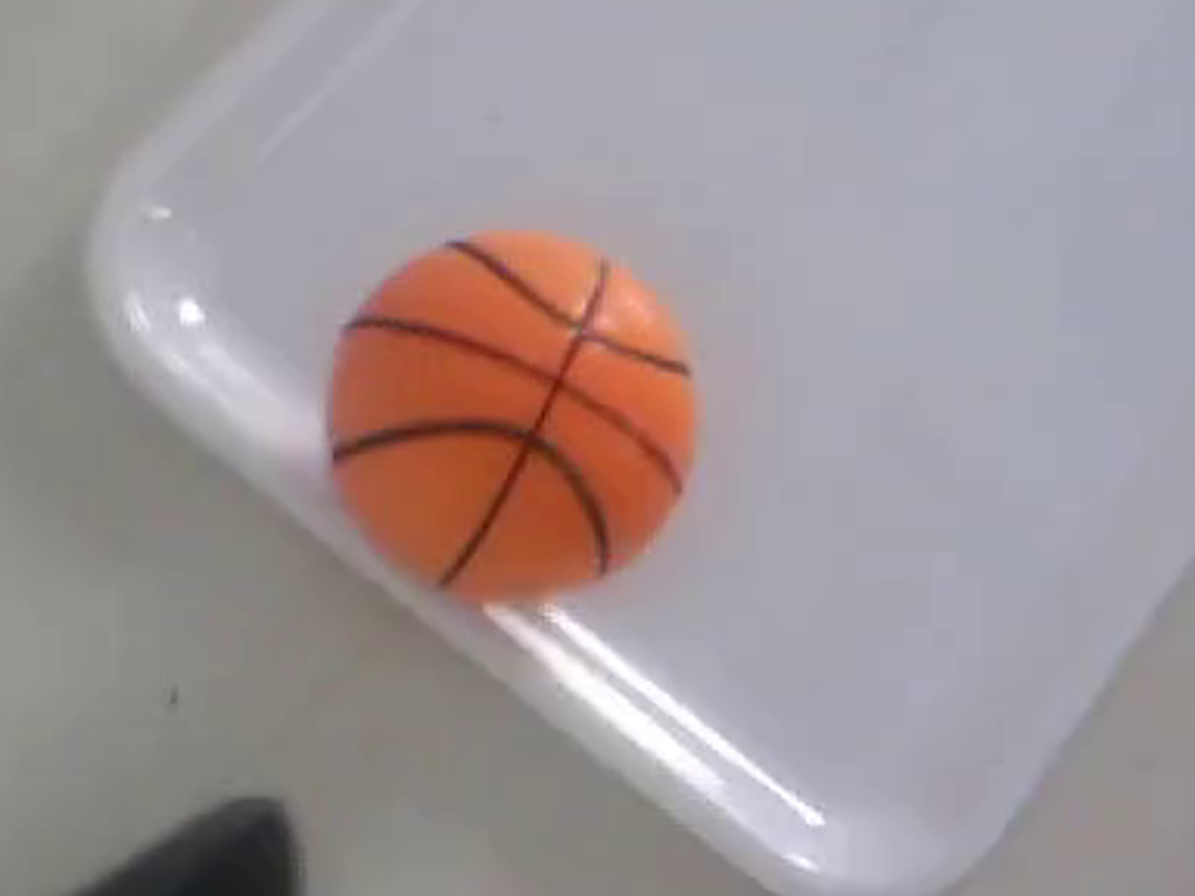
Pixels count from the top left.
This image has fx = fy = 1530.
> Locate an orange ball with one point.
(511, 415)
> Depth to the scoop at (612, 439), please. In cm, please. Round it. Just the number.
Not visible.
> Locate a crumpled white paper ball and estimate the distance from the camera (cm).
Not in view.
